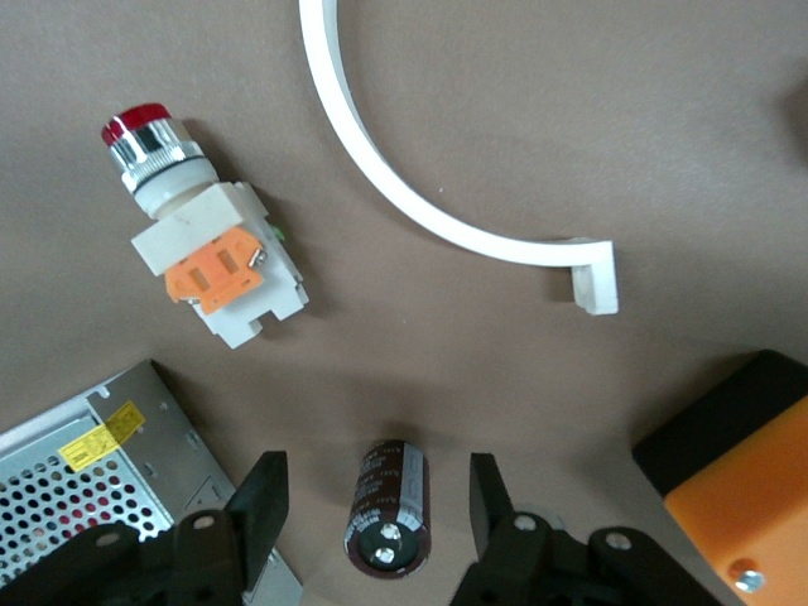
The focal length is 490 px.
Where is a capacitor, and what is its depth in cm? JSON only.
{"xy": [389, 506], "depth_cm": 16.6}
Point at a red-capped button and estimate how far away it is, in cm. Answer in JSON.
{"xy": [203, 241], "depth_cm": 15.7}
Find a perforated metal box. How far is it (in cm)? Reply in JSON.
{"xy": [90, 469], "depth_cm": 16.9}
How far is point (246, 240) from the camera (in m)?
0.157
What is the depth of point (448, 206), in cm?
18.1
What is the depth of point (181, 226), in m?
0.156
